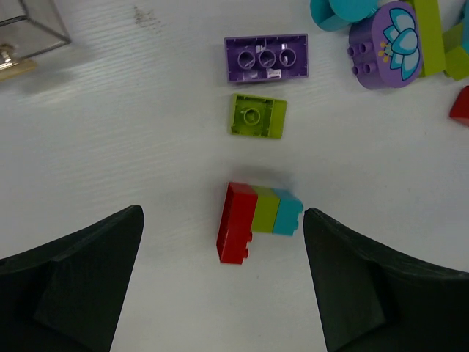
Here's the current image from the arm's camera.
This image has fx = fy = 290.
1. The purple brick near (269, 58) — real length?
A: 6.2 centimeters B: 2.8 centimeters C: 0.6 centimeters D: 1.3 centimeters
A
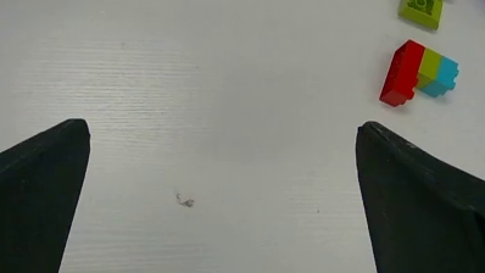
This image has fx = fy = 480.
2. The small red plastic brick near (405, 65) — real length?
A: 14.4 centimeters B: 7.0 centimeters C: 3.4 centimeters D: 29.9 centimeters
B
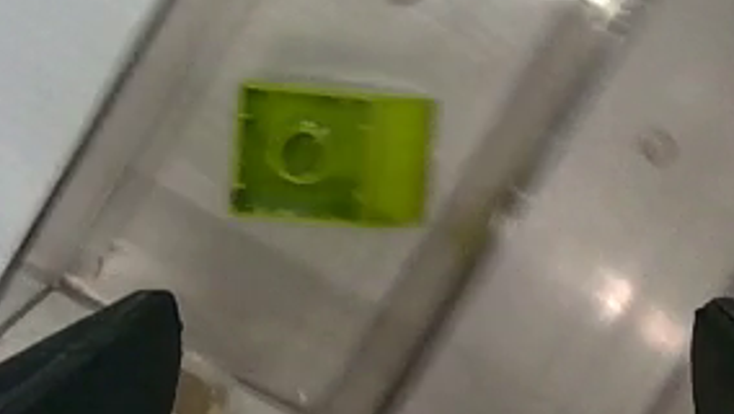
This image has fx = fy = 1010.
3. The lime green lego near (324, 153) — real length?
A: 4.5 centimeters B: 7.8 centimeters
A
